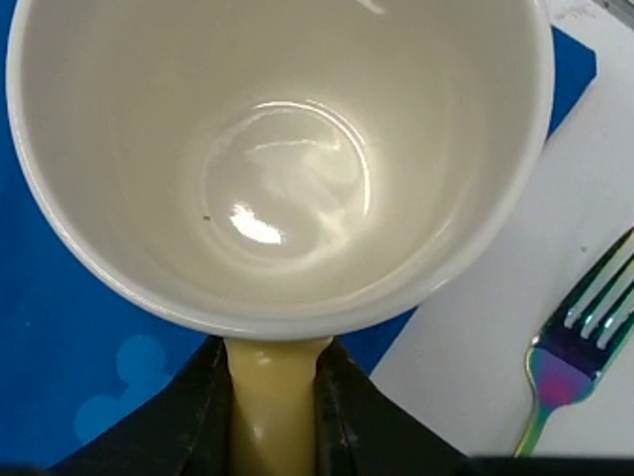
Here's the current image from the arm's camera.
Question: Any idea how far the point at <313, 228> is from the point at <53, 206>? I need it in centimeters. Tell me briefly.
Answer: Estimated: 5.9 centimeters.

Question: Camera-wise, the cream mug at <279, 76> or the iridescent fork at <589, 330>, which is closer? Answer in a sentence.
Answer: The cream mug is closer.

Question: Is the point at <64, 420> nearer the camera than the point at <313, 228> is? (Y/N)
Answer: N.

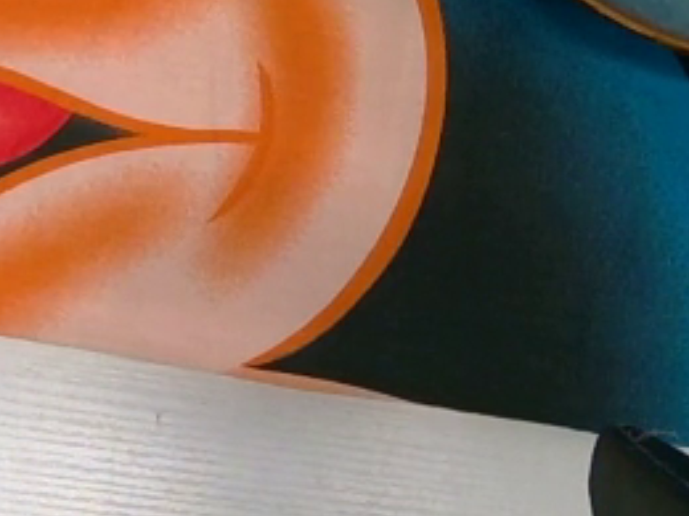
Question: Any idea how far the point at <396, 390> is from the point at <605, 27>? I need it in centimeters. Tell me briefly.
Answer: Estimated: 11.0 centimeters.

